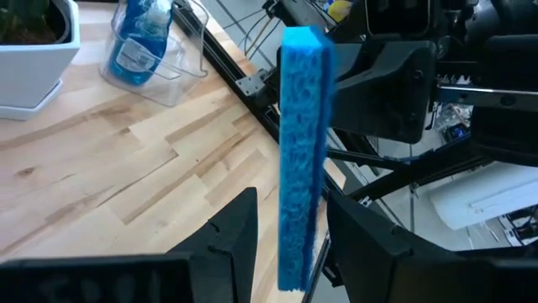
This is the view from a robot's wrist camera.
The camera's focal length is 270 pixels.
In the eye-in-hand camera, how far vertically is the blue brush at (307, 72) from the gripper's approach line in centimeters?
=> 5.0 cm up.
What's the lateral misalignment of the blue brush at (307, 72) relative to the jaws in centimeters?
=> 0.2 cm right.
Let me know the depth of the blue brush at (307, 72). I need it in centimeters.
=> 9.1 cm.
